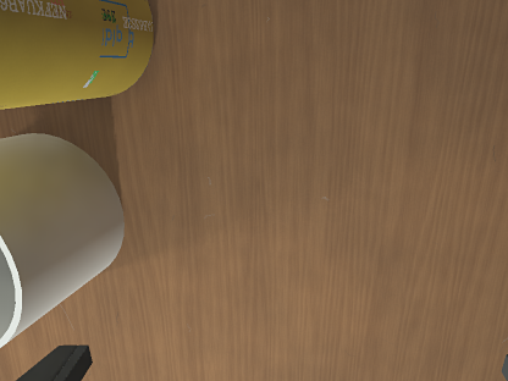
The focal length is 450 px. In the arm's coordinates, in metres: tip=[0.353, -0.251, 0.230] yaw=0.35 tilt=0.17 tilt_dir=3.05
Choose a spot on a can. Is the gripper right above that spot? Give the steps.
Can: pixel (20, 29)
Where the gripper would land: (342, 187)
Error right in the picture ≈ -0.094 m
Error up in the picture ≈ 0.067 m
Picture right, in the arm's axes = (cos(yaw), sin(yaw)) = (cos(0.35), sin(0.35)) = (0.939, 0.343)
Picture up, in the arm's axes = (-sin(yaw), cos(yaw)) = (-0.343, 0.939)
Move = error right × picture right + error up × picture up = -0.094 × (0.939, 0.343) + 0.067 × (-0.343, 0.939) = (-0.111, 0.031) m
Target = tip + move = (0.353, -0.251) + (-0.111, 0.031) = (0.242, -0.220) m
Distance to move = √((-0.111)² + 0.031²) = 0.115 m
Lined up (within 0.02 m)? 0.115 ≥ 0.02, so no
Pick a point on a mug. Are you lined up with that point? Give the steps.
Mug: pixel (31, 221)
Where the gripper would land: (342, 187)
Error right in the picture ≈ -0.128 m
Error up in the picture ≈ -0.006 m
Picture right, in the arm's axes = (cos(yaw), sin(yaw)) = (cos(0.35), sin(0.35)) = (0.939, 0.343)
Picture up, in the arm's axes = (-sin(yaw), cos(yaw)) = (-0.343, 0.939)
Move = error right × picture right + error up × picture up = -0.128 × (0.939, 0.343) + (-0.006) × (-0.343, 0.939) = (-0.118, -0.050) m
Target = tip + move = (0.353, -0.251) + (-0.118, -0.050) = (0.235, -0.301) m
Distance to move = √((-0.118)² + (-0.050)²) = 0.128 m
Lined up (within 0.02 m)? 0.128 ≥ 0.02, so no
